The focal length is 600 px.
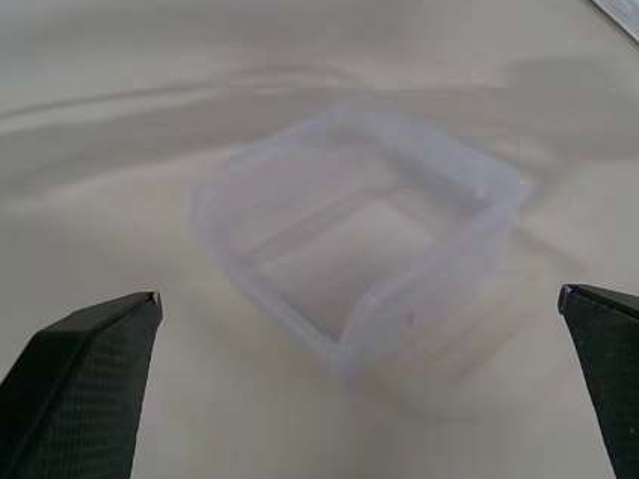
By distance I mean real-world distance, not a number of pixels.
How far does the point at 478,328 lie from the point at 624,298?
14.4 cm

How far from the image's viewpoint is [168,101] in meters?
0.38

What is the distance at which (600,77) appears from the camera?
387 millimetres

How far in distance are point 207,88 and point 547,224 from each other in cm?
23.2

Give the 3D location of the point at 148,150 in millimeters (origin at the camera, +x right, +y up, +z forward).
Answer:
(-97, 51, 336)

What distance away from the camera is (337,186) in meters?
0.31

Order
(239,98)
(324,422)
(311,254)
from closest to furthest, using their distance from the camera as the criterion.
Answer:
(324,422)
(311,254)
(239,98)

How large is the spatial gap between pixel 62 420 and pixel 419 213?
23.8 centimetres

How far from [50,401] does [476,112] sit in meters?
0.33

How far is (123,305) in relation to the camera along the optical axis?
0.09 meters

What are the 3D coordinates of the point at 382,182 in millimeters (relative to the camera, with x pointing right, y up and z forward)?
(32, 30, 307)

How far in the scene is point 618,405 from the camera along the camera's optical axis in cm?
8.4

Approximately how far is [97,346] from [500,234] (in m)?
0.23

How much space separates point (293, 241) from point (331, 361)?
7.4 cm

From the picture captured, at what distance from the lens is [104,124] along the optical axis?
361mm

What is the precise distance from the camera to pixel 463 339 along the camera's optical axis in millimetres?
227

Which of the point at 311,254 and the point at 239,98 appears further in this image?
the point at 239,98

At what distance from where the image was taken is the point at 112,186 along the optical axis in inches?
12.28

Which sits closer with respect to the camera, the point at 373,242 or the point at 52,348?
the point at 52,348

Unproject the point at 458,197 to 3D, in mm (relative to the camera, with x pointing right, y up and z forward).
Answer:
(68, 21, 295)

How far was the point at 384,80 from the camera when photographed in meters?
0.39

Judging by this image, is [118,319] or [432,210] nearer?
[118,319]

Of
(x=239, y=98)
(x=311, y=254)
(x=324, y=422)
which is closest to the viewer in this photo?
(x=324, y=422)
